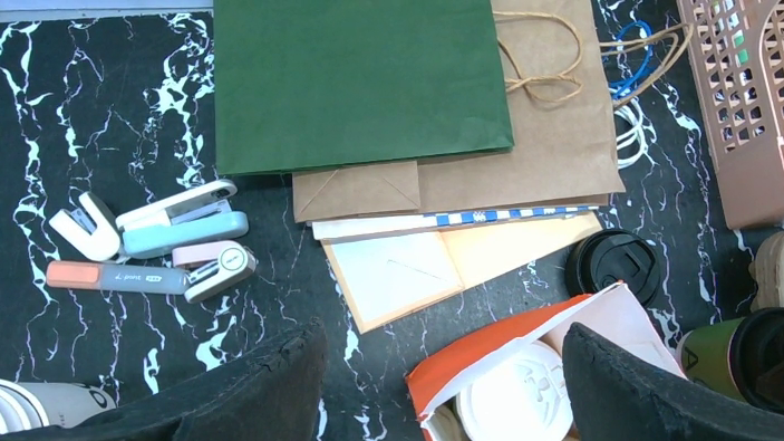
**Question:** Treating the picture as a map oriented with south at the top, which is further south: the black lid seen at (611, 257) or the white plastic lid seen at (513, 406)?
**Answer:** the black lid

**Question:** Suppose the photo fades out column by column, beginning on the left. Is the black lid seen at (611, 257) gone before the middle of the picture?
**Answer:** no

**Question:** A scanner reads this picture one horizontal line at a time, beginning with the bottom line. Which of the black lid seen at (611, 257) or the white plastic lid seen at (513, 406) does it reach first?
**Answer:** the white plastic lid

